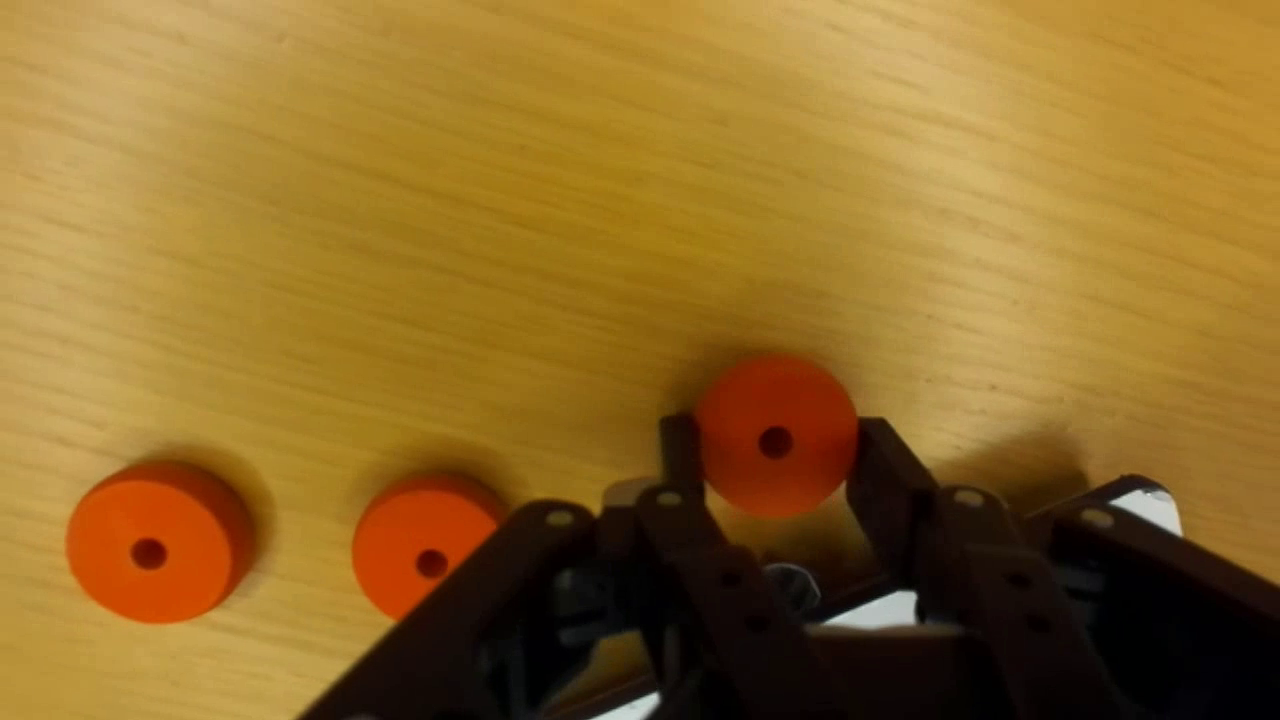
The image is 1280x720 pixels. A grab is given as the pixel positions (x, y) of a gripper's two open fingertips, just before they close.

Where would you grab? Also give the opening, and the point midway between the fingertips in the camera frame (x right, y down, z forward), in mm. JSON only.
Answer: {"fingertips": [[68, 443], [270, 618]], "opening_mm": 59, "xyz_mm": [-108, 39, 169]}

